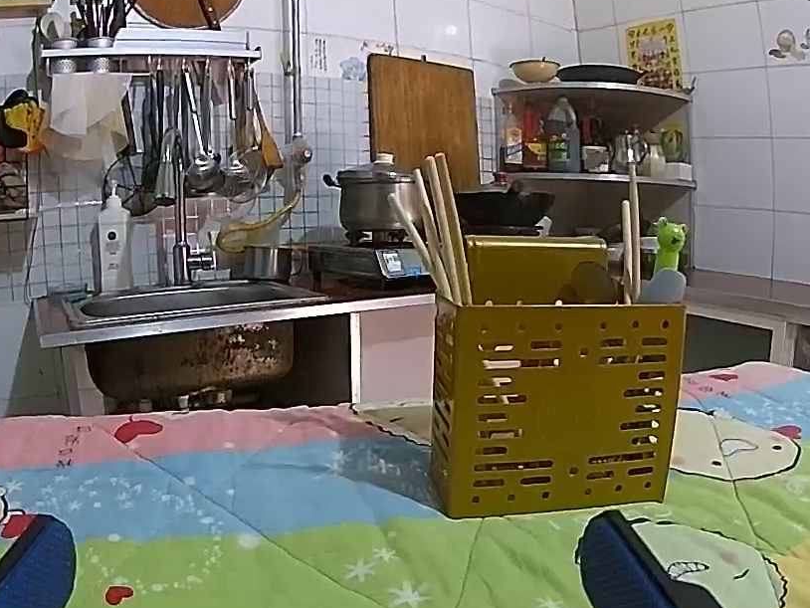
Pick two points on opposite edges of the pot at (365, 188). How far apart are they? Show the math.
True size ≈ 17.8 cm
Edge pixels: (364, 165), (388, 232)
Apparent size = √((388 − 364)² + (232 − 165)²) = 71 px
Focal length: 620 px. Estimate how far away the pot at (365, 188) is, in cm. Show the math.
Depth = focal length × true size / apparent size = 620 × 17.8 / 71 = 155.4 cm
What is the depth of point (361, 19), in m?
1.765
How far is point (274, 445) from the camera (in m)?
0.455
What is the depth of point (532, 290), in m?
0.406
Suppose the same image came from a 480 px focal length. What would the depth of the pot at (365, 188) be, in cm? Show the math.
Depth = focal length × true size / apparent size = 480 × 17.8 / 71 = 120.3 cm
